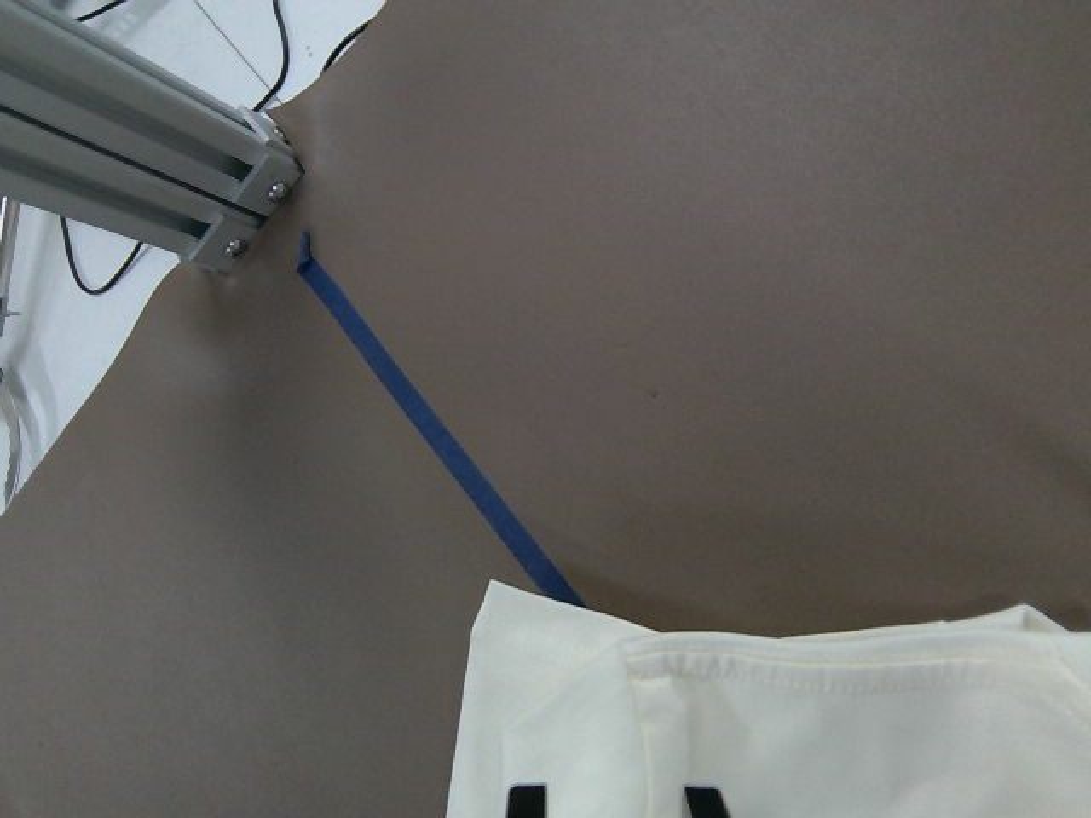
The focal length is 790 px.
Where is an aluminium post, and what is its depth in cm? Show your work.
Location: (137, 144)
Edges: (82, 222), (161, 69)
Size in pixels = √((161 - 82)² + (222 - 69)²) = 172 px
True size ≈ 6.6 cm
Distance from the camera = focal length × true size / size in pixels = 790 × 6.6 / 172 = 30.3 cm
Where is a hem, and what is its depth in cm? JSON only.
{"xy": [819, 656], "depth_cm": 23.2}
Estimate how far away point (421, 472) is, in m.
0.314
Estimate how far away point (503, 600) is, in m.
0.284
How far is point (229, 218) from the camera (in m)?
0.341
